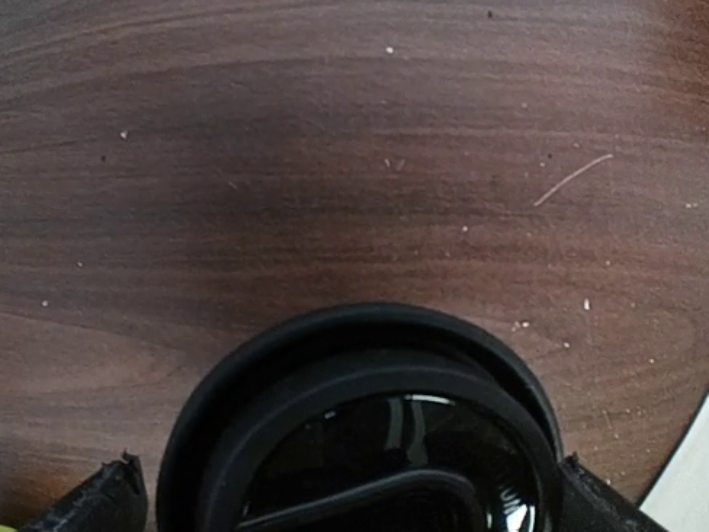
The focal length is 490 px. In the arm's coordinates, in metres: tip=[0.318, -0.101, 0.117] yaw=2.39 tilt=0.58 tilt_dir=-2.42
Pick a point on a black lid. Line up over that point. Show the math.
Black lid: at (363, 442)
Where the gripper would land: (344, 494)
Gap right in the image ≈ 0.003 m
Gap up in the image ≈ 0.015 m
Image right, in the arm's axes = (cos(yaw), sin(yaw)) = (cos(2.39), sin(2.39)) = (-0.731, 0.683)
Image up, in the arm's axes = (-sin(yaw), cos(yaw)) = (-0.683, -0.731)
Move = gap right × image right + gap up × image up = 0.003 × (-0.731, 0.683) + 0.015 × (-0.683, -0.731) = (-0.012, -0.009) m
Target = tip + move = (0.318, -0.101) + (-0.012, -0.009) = (0.306, -0.110) m
Distance to move = √((-0.012)² + (-0.009)²) = 0.015 m
Lined up to begin with (within 0.02 m)? 0.015 < 0.02, so yes
